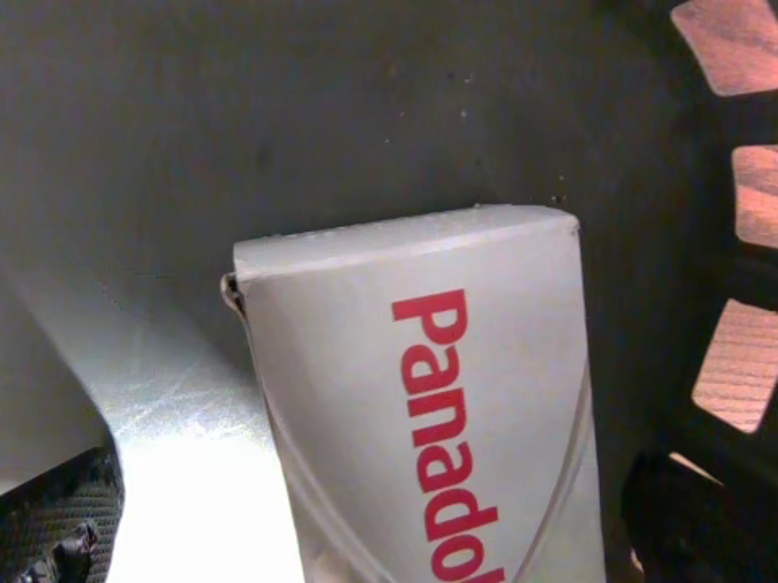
> How much should the end effector move right or left, up or down, and forward or back to get to the white cardboard Panadol box at [415, 314] (centimeters)? A rough figure will do. Just the number. Use signs: + is left and up and forward.
(-1, 4, -1)
